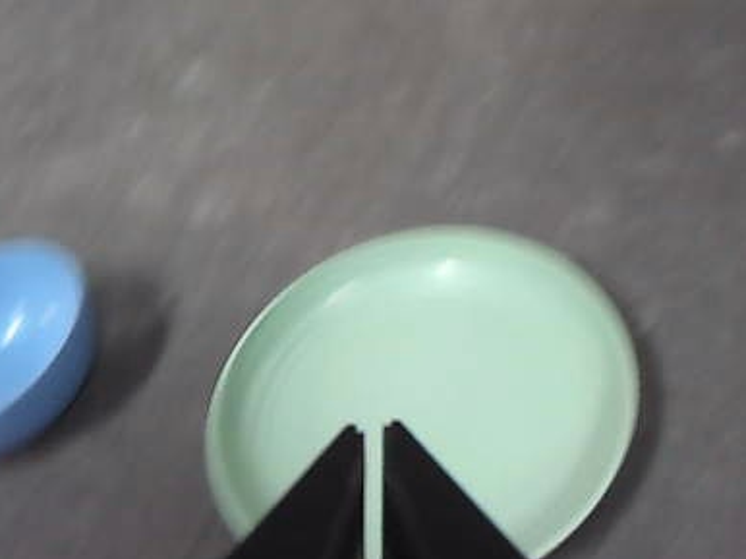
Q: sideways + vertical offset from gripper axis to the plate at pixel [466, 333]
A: Move the gripper 4.9 cm right and 13.0 cm down.
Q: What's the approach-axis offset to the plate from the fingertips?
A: 29.0 cm forward.
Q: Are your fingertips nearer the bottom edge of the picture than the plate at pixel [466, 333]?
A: Yes.
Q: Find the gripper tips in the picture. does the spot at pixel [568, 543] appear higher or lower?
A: In the picture, the spot at pixel [568, 543] appears lower than the gripper tips.
